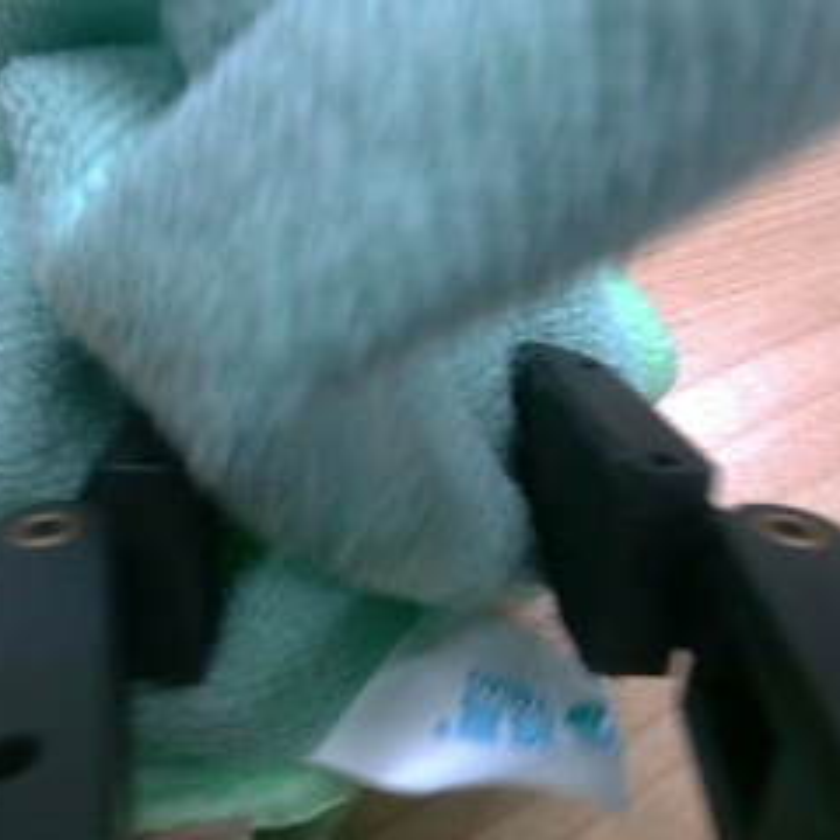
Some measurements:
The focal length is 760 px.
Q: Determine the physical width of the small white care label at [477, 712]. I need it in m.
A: 0.018 metres
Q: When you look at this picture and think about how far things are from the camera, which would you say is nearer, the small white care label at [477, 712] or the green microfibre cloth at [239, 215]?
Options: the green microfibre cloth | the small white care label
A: the green microfibre cloth
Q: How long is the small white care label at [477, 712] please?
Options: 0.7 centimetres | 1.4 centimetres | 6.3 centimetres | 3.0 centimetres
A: 3.0 centimetres
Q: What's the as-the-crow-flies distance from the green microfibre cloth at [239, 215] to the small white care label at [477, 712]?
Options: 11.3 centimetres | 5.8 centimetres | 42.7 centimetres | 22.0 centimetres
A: 5.8 centimetres
